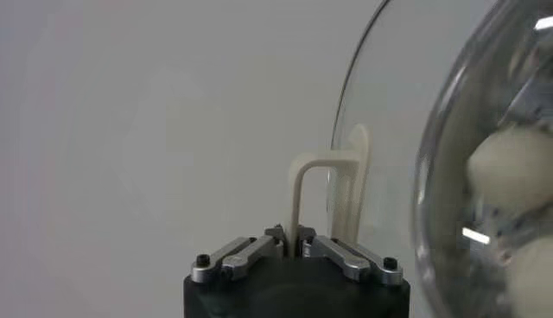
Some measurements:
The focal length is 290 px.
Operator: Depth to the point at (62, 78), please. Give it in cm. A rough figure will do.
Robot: I'd estimate 48 cm.
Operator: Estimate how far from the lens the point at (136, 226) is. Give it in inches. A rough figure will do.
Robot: Estimated at 21 in.
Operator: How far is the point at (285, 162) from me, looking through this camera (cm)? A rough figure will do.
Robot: That's 50 cm.
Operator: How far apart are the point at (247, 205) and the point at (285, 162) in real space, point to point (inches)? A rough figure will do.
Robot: My estimate is 4 in.
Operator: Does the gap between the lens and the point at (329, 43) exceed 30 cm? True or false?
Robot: True
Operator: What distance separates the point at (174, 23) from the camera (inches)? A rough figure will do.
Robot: 18 in.
